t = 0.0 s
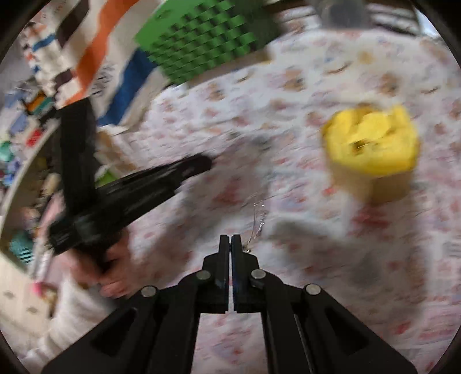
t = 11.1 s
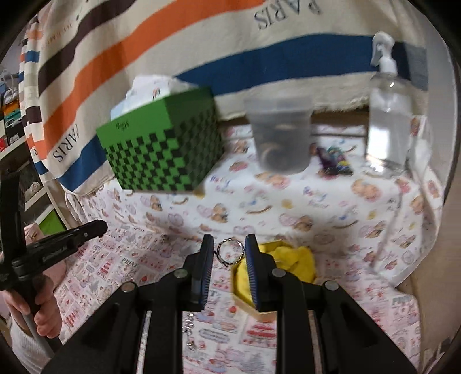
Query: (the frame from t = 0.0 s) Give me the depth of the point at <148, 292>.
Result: 63 mm
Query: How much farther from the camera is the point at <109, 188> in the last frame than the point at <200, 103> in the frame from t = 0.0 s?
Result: 65 mm
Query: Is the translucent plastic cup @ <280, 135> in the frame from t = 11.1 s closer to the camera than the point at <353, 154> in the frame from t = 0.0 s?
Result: no
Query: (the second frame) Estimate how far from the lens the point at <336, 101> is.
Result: 192 mm
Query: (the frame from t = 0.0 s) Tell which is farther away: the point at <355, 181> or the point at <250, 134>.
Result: the point at <250, 134>
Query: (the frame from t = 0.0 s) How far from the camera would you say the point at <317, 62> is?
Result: 149 mm
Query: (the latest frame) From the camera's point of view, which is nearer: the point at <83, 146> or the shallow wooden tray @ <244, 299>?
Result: the shallow wooden tray @ <244, 299>
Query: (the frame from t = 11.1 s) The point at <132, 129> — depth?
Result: 205 mm
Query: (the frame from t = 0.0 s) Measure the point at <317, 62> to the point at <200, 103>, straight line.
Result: 217 mm
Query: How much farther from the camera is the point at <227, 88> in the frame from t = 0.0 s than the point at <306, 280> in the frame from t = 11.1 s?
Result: 48 mm
